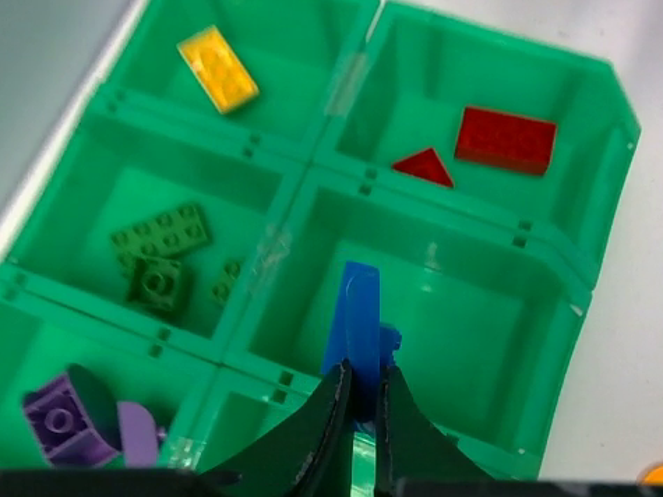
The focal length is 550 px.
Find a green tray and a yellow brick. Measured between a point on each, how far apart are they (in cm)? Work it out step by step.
Green tray: at (429, 63), depth ≈ 36.1 cm
Yellow brick: at (205, 52), depth ≈ 39.1 cm
Gap across the image ≈ 16.0 cm
Depth gap = 39.1 - 36.1 = 3.0 cm
Straight-line distance = sqrt(gap across the image^2 + depth gap^2) = sqrt(16.0^2 + 3.0^2) = 16.3 cm
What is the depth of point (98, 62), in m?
0.421
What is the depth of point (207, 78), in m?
0.388
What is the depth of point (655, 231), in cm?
37.6
